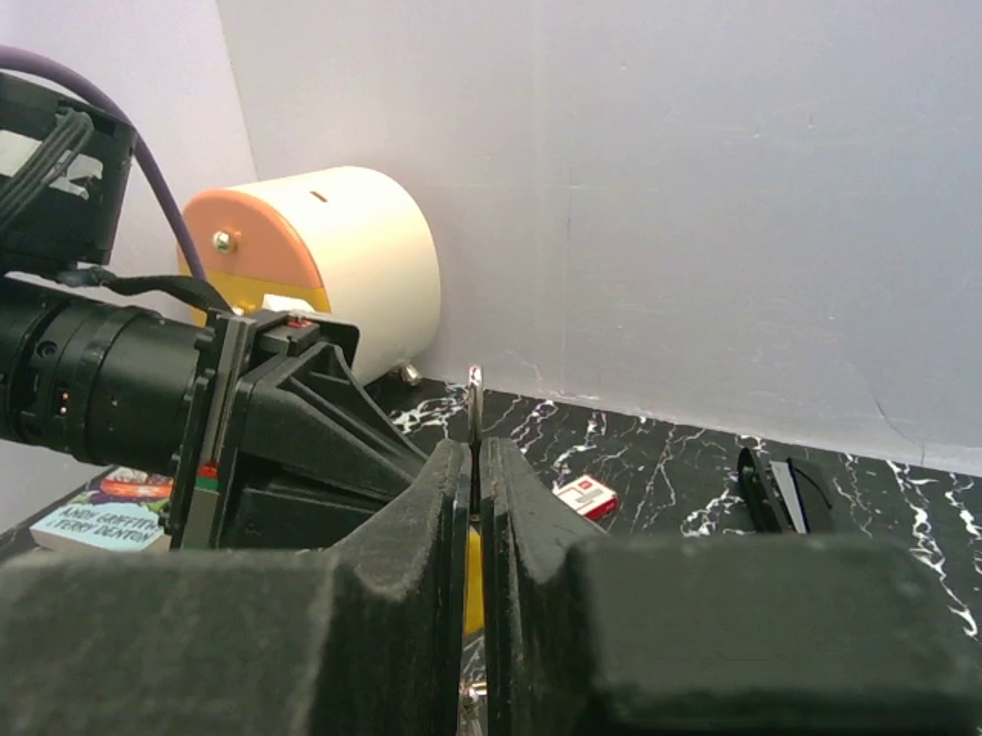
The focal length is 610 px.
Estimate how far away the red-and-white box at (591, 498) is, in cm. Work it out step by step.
Real size ≈ 4.2 cm
Endpoints: (569, 483), (609, 511)
Apparent size = √((609 − 569)² + (511 − 483)²) = 49 px
Depth = focal length × real size ÷ apparent size = 610 × 4.2 ÷ 49 = 52.3 cm
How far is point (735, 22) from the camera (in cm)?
48.5
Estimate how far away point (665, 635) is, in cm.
3.2
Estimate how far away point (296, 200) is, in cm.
55.6
